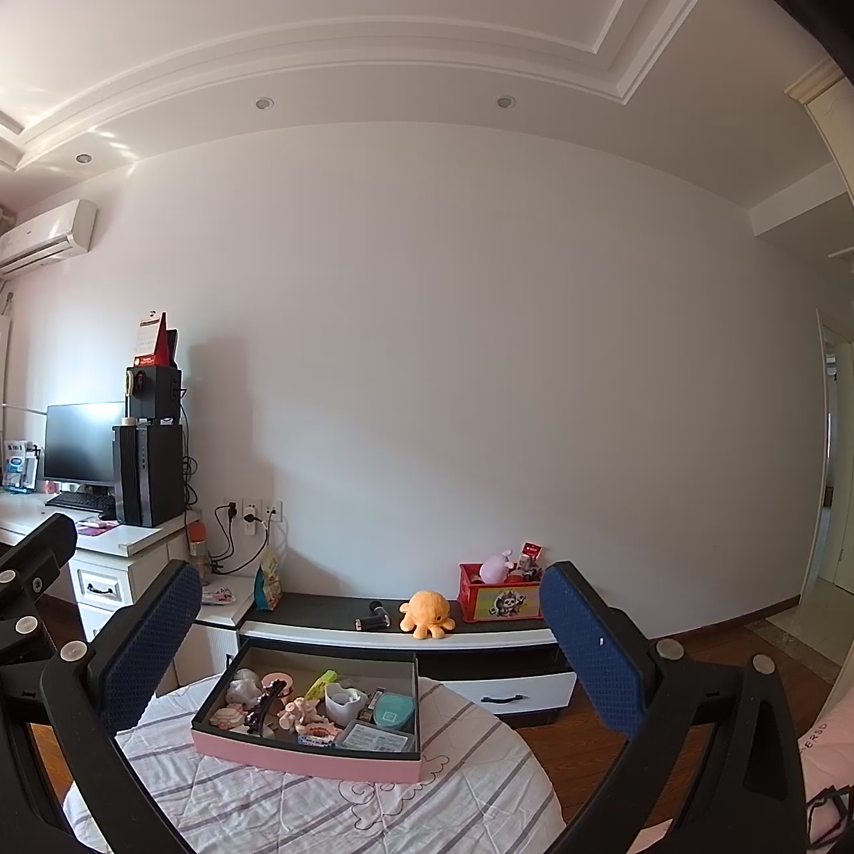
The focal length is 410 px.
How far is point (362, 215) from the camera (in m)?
1.551
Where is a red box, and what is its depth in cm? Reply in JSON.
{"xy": [512, 600], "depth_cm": 137.6}
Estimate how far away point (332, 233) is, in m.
1.561
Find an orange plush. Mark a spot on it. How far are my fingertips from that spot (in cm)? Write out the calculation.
Where the fingertips would meet: at (370, 561), depth ≈ 12.9 cm
Orange plush: at (424, 612), depth ≈ 131.0 cm
Ahead = object depth − fingertip depth = 131.0 − 12.9 = 118.1 cm
Right of the fingertips ≈ 19.6 cm
Down from the fingertips ≈ 52.4 cm
Straight-line distance = √(ahead² + right² + down²) = √(118.1² + 19.6² + 52.4²) = 130.7 cm
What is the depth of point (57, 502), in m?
1.469
